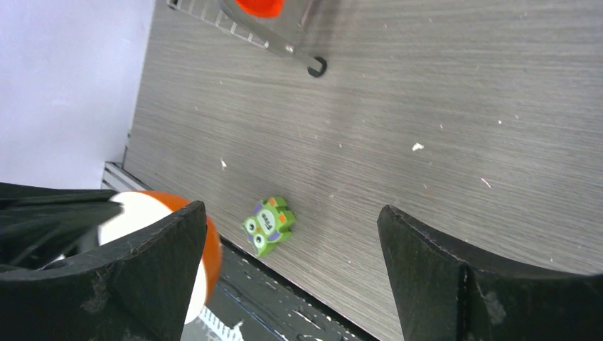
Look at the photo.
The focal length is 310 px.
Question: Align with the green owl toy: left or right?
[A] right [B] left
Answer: B

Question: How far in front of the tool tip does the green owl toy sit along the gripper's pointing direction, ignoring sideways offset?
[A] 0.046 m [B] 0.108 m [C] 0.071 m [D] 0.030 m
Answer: B

